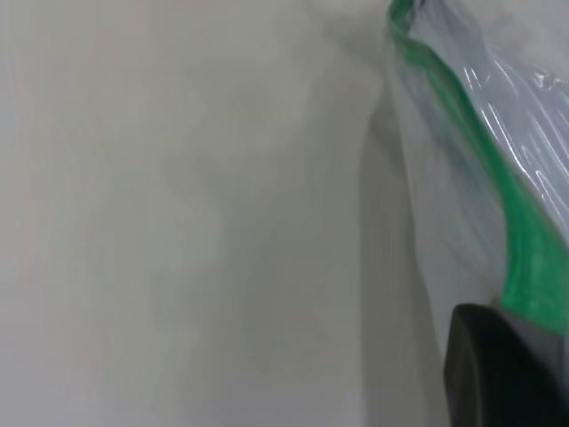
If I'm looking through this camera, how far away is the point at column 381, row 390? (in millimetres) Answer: 288 millimetres.
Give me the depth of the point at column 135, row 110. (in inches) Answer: That's 15.7 inches.
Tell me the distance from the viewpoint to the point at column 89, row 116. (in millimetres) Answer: 400 millimetres or so.
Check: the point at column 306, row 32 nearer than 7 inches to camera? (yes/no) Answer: no
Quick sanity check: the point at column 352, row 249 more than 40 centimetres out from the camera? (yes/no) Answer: no
